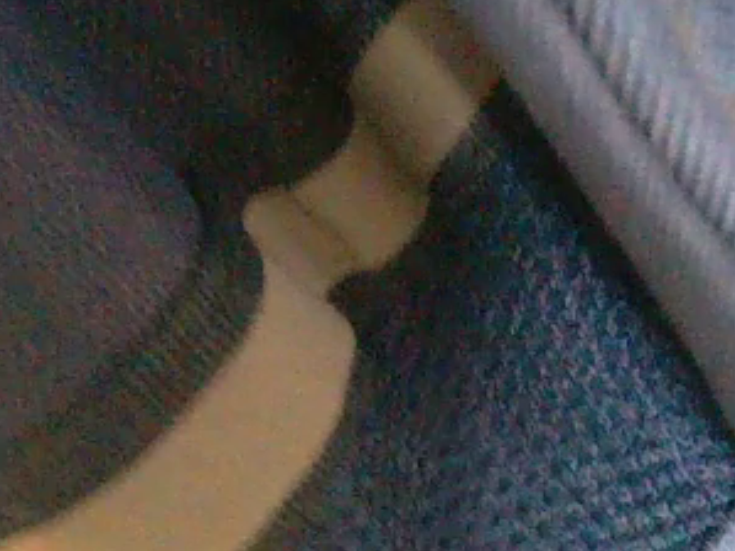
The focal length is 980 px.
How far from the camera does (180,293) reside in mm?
76

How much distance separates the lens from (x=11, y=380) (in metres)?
0.072

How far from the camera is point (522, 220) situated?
0.088m

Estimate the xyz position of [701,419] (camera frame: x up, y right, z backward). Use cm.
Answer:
(-1.4, 3.3, -9.9)

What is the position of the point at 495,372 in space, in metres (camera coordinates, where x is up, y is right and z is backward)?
(-0.009, 0.012, -0.091)

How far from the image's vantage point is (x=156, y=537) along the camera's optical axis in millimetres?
80

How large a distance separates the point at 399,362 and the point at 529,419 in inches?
0.53

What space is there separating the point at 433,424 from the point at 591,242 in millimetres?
22

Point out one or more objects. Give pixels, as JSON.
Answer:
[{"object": "pale buckle", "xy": [360, 173]}]

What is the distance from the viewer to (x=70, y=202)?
0.237 feet

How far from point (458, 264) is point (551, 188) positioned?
0.035 feet

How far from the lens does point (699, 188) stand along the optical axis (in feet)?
0.265

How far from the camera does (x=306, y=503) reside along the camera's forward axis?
0.084 meters

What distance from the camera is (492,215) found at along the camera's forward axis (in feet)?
0.289

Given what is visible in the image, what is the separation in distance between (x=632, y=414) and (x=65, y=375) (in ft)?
0.175
